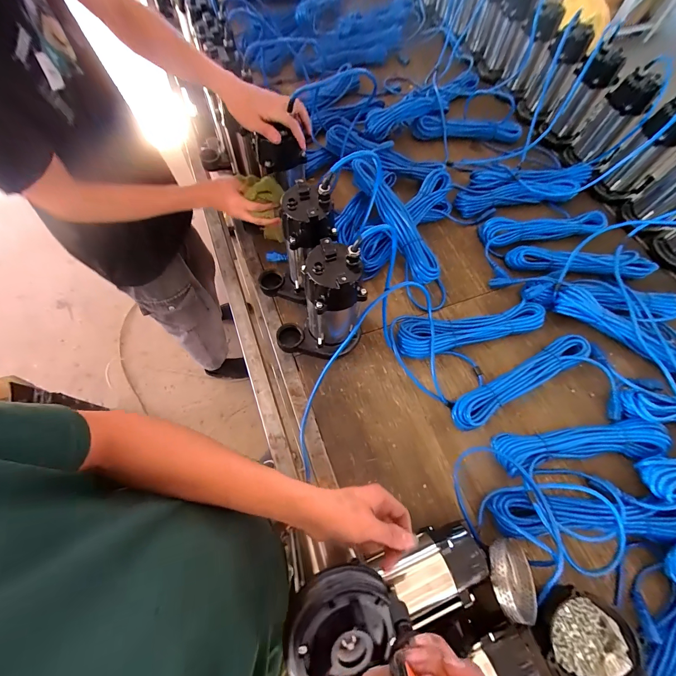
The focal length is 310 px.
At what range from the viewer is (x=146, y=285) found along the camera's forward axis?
82.2 cm

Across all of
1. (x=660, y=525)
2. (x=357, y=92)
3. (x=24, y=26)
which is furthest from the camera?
(x=357, y=92)

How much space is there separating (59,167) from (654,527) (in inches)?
47.19

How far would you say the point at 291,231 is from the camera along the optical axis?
0.528 meters

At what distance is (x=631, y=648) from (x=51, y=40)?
127.1cm

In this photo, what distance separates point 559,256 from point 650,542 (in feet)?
1.980

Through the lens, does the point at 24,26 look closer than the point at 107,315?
Yes

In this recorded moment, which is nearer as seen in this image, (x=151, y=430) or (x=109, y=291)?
(x=151, y=430)

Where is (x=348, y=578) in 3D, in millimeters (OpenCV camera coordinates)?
(11, 251, 326)

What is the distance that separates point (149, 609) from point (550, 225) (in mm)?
1063

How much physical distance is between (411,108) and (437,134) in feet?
0.391

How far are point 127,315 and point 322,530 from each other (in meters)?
1.601

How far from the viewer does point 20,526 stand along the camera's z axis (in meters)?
0.220

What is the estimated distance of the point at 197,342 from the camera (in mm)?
1129

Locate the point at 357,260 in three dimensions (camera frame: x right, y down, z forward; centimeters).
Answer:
(2.9, -11.6, 46.6)

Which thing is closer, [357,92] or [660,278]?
[660,278]

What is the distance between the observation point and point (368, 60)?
4.077ft

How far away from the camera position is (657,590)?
1.768ft

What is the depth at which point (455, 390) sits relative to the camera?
680mm

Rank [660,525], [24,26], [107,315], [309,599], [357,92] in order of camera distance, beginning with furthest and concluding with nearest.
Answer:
[107,315] → [357,92] → [660,525] → [24,26] → [309,599]

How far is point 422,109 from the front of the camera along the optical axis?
1.018 m

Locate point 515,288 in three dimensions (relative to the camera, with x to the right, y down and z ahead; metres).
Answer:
(0.444, -0.125, 0.779)

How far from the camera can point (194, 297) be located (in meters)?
0.956
